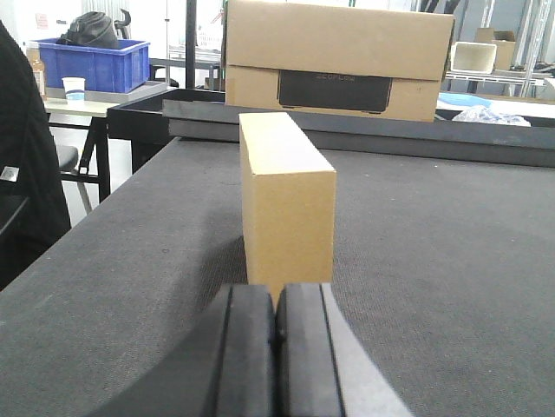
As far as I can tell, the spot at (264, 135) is 37.8 centimeters from the camera.
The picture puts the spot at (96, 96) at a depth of 151.1 centimeters.
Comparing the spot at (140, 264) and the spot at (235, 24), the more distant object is the spot at (235, 24).
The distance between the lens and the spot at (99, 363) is 31.1 centimeters.
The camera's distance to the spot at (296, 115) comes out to 92.8 centimeters.
